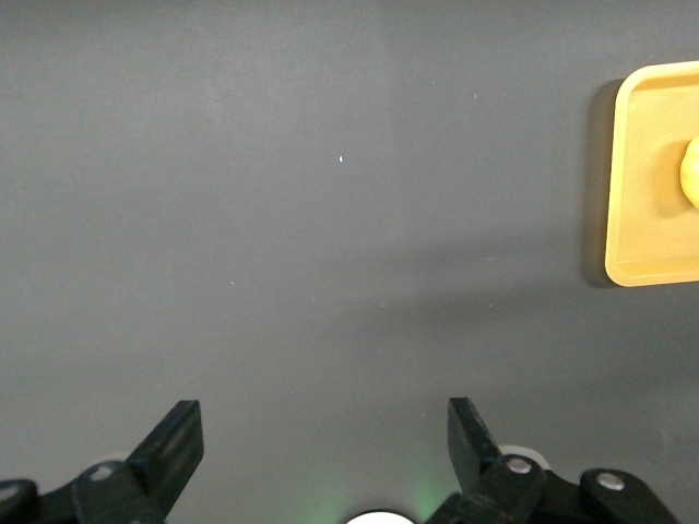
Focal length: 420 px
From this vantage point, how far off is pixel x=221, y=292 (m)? Roughly 0.576 metres from the viewpoint.
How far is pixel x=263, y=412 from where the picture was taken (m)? 0.624 metres from the camera.
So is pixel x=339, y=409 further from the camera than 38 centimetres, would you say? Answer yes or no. Yes
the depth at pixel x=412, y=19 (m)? 0.490 metres.
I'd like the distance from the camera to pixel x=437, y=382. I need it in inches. About 24.1 inches from the camera.
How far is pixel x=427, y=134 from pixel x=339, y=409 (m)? They're about 0.404 metres apart.
